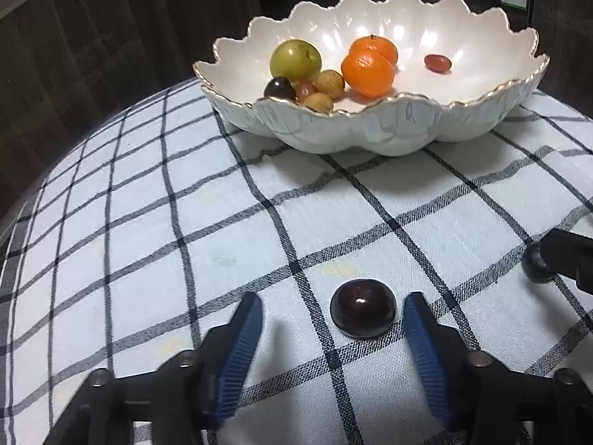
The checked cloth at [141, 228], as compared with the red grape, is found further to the left in the image.
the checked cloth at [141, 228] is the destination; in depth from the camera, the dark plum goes farther
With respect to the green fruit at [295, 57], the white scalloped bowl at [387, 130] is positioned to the right in the frame.
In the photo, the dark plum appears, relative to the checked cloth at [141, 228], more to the right.
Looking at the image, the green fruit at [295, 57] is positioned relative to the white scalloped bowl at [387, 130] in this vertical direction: up.
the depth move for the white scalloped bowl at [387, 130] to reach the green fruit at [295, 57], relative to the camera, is farther
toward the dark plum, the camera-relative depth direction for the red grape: closer
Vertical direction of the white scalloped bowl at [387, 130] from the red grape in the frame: down
